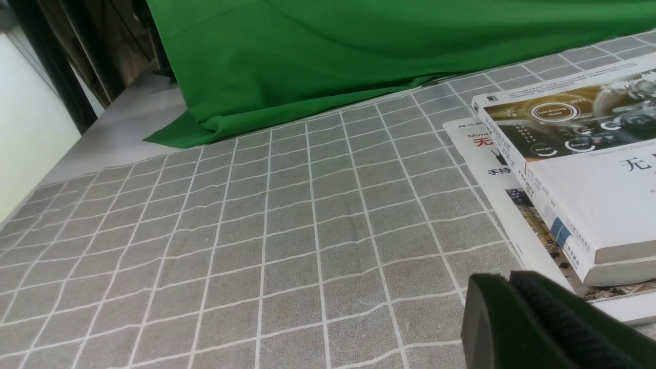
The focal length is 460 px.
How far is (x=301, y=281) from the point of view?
0.346 metres

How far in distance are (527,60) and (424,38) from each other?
13.1 cm

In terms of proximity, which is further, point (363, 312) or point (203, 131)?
point (203, 131)

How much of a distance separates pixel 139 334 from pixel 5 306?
0.167 m

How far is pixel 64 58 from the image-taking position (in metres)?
0.868

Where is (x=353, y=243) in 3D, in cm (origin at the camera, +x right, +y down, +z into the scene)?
(1.9, 4.2, 36.8)

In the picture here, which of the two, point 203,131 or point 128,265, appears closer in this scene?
point 128,265

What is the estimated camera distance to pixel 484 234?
0.339m

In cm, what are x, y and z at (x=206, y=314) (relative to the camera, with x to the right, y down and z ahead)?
(-9.1, 9.2, 34.2)

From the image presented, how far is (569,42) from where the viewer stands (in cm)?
59.1

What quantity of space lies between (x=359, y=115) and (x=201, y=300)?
308mm

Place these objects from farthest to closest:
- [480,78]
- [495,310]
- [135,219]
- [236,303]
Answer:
[480,78], [135,219], [236,303], [495,310]

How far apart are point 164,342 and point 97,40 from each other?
0.842m

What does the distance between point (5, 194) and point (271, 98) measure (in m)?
0.815

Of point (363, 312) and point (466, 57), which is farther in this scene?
point (466, 57)

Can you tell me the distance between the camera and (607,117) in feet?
1.228

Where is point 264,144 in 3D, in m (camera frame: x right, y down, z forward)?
(-0.081, -0.057, 0.570)

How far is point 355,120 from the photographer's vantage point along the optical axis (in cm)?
55.9

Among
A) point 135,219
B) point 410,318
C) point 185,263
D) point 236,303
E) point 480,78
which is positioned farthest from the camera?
point 480,78

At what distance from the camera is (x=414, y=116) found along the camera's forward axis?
1.736ft

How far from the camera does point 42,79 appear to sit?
1.197 meters

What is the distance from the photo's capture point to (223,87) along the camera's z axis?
62.2 cm

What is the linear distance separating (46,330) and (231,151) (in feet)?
0.920
